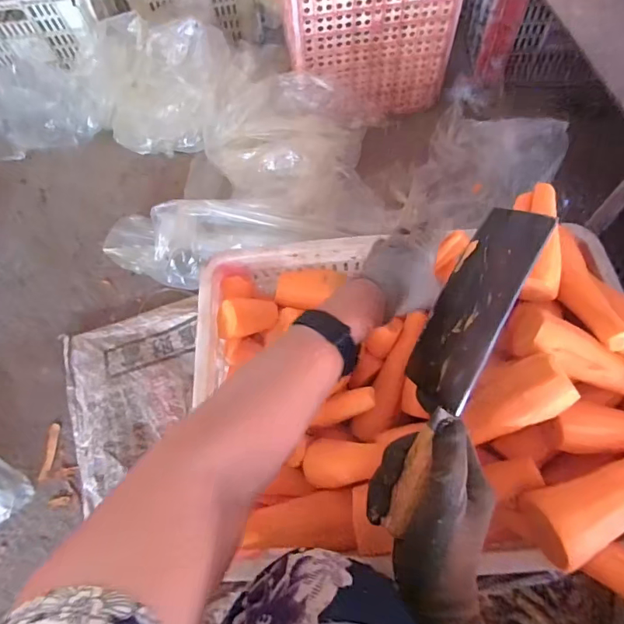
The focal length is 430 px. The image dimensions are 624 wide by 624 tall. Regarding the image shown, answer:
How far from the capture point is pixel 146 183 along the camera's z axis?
1007 mm

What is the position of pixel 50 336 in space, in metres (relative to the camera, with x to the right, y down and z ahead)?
(-0.504, 0.039, 0.860)

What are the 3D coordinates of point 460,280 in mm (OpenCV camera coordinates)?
(134, -31, 385)

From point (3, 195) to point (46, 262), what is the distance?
23.9 cm

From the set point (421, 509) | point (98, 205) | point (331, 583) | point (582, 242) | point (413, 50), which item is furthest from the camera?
point (98, 205)

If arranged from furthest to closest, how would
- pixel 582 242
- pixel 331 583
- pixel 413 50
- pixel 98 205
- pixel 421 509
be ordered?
pixel 98 205, pixel 413 50, pixel 582 242, pixel 421 509, pixel 331 583

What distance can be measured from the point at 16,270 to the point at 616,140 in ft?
4.055

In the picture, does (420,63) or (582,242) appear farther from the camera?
(420,63)

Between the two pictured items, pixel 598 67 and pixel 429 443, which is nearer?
pixel 429 443

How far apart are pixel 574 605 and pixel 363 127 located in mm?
864

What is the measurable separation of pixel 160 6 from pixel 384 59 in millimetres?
605

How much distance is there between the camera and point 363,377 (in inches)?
22.35

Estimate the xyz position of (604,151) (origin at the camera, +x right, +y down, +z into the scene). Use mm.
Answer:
(577, -320, 802)

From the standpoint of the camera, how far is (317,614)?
0.251 m

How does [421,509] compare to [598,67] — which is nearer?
[421,509]

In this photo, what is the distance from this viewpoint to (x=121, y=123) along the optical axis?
3.059 feet

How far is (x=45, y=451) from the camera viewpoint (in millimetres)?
770

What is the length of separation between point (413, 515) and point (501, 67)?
105.5 cm

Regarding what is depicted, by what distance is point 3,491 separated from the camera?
28.93 inches

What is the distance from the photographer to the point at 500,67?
0.975 m

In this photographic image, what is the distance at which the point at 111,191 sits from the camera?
3.297ft

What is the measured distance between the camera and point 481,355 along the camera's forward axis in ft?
1.109

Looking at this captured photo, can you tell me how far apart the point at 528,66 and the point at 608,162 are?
0.353 m
